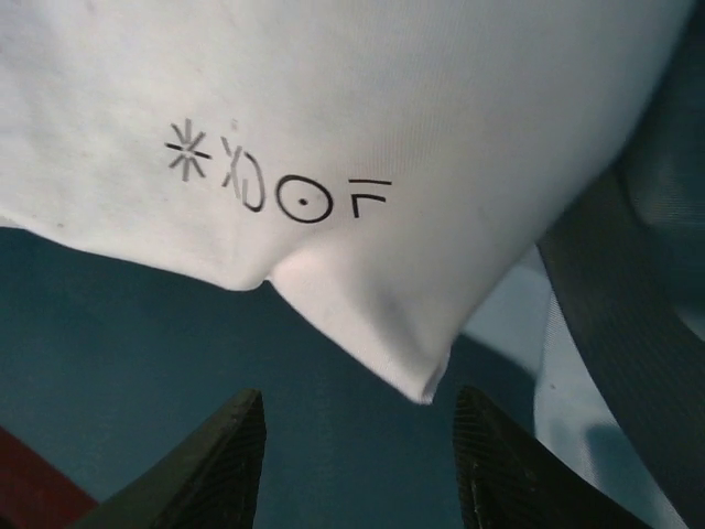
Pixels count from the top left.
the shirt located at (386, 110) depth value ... 8.5cm
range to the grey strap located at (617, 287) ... 10.5cm
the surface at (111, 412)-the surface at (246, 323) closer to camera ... the surface at (111, 412)
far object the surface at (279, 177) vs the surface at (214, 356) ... the surface at (214, 356)
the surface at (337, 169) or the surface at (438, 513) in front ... the surface at (337, 169)
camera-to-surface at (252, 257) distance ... 11.7cm
